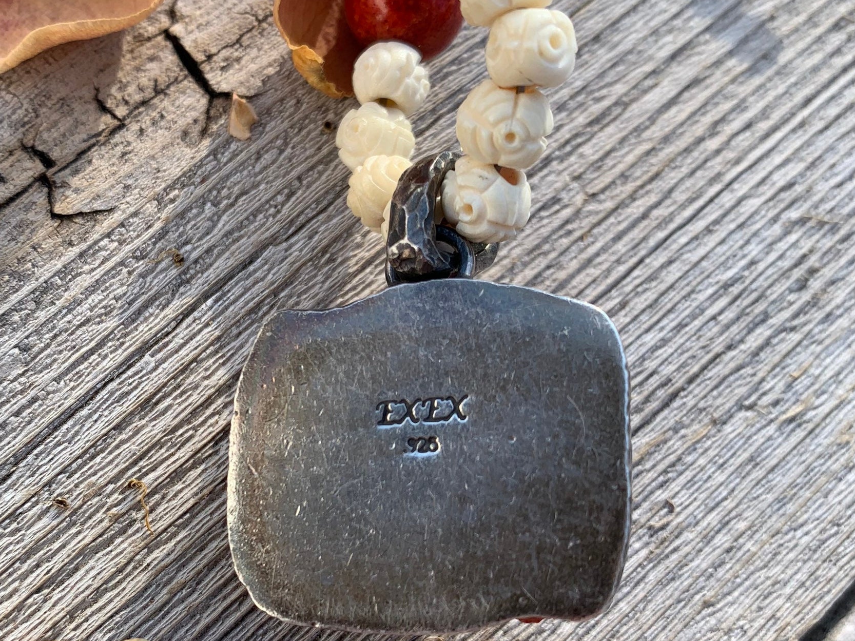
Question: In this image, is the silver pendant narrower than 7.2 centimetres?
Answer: Yes

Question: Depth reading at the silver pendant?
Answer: ~13.0 centimetres

